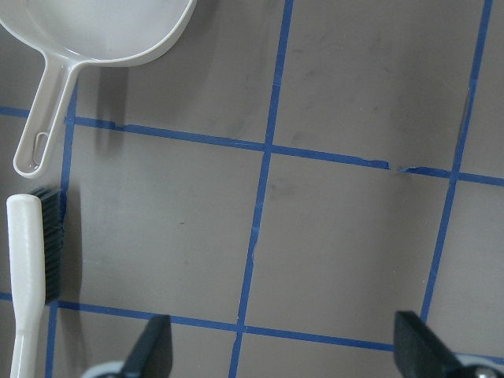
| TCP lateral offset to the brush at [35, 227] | Left by 26 centimeters |
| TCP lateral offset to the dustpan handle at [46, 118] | Left by 24 centimeters |
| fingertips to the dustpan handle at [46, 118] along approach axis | 26 centimeters |
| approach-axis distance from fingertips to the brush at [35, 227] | 25 centimeters |
